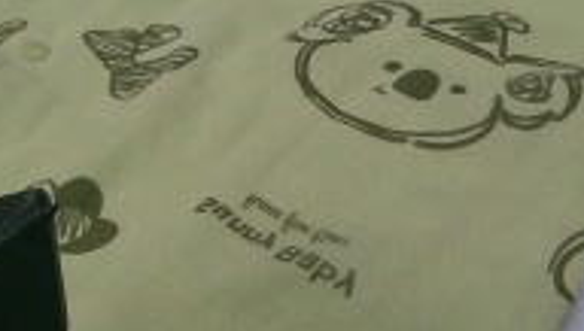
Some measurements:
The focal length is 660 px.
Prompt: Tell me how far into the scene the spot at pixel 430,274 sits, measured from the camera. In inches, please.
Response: ~6.0in

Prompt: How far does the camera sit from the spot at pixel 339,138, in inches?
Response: ~7.4in

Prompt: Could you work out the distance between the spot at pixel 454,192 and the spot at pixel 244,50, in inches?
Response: ~3.6in

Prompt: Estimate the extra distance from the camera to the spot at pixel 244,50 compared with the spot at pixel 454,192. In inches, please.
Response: ~2.1in

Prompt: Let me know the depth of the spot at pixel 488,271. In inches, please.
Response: ~5.9in

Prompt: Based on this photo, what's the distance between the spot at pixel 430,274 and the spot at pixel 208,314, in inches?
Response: ~2.0in

